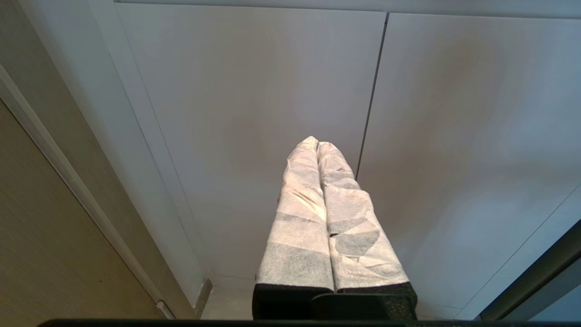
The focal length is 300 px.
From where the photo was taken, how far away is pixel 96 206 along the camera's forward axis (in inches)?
20.99

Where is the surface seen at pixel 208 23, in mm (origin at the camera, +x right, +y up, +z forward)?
(-137, 246, 502)

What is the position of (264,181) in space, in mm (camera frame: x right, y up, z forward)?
(-61, -33, 742)

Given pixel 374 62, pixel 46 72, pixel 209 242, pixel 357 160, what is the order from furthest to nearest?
pixel 209 242
pixel 357 160
pixel 374 62
pixel 46 72

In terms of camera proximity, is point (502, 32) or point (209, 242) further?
point (209, 242)

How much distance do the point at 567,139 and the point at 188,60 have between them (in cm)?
73.2

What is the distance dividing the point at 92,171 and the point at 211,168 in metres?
0.27

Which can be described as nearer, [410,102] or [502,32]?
[502,32]

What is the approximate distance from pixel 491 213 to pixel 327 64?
55.0cm

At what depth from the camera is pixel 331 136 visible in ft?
2.05

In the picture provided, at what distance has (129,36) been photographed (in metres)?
0.53

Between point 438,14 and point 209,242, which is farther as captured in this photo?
point 209,242

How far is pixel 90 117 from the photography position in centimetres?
50.9

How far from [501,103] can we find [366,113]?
0.778 ft

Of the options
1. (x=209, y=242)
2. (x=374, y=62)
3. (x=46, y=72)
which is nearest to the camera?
(x=46, y=72)

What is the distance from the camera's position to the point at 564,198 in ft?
2.15

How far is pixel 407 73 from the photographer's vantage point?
1.690 ft

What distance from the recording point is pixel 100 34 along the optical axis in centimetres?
52.2

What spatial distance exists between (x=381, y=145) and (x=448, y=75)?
182mm

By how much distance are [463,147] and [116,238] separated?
73.1cm

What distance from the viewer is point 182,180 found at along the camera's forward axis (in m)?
0.77

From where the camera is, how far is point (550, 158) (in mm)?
587

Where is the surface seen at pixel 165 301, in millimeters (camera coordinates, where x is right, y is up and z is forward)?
(-350, -380, 842)
